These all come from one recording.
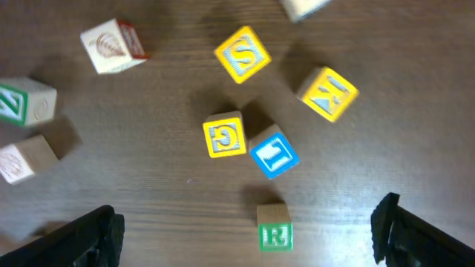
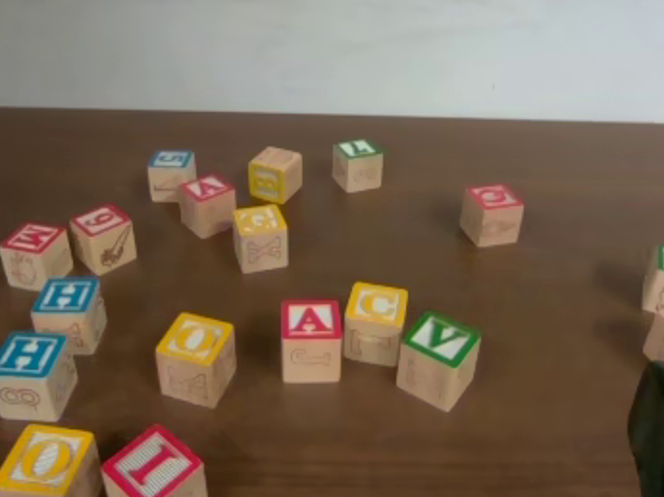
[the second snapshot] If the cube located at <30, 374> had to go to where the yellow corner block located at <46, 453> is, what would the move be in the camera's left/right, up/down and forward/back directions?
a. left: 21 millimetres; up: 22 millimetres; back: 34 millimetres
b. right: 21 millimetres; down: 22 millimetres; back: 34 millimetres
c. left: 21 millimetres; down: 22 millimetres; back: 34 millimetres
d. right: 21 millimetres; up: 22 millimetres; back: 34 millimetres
b. right: 21 millimetres; down: 22 millimetres; back: 34 millimetres

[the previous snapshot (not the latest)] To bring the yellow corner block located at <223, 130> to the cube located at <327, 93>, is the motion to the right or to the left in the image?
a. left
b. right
b. right

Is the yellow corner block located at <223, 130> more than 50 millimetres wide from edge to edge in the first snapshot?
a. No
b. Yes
a. No

